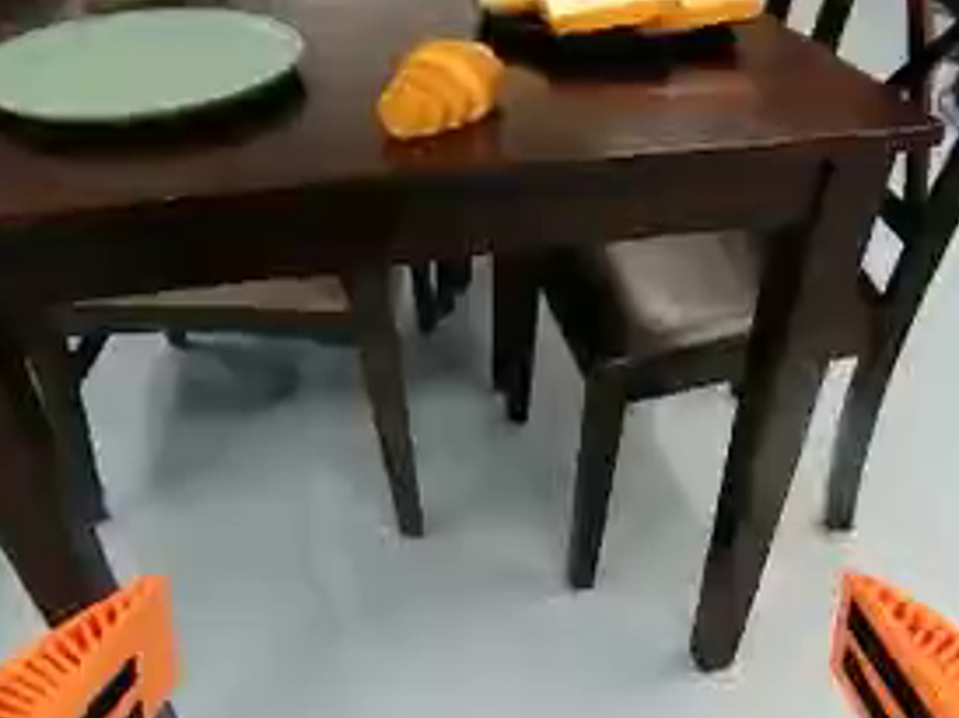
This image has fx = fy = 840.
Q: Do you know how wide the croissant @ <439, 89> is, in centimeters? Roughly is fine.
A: Around 7 centimeters, I'd say.
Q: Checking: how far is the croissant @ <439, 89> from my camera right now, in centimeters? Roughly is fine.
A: About 58 centimeters.
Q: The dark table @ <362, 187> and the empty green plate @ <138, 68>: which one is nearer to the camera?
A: The dark table is in front.
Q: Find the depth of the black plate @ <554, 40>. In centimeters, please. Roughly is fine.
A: I'd say 75 centimeters.
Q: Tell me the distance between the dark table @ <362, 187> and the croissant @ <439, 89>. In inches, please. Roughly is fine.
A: Around 4 inches.
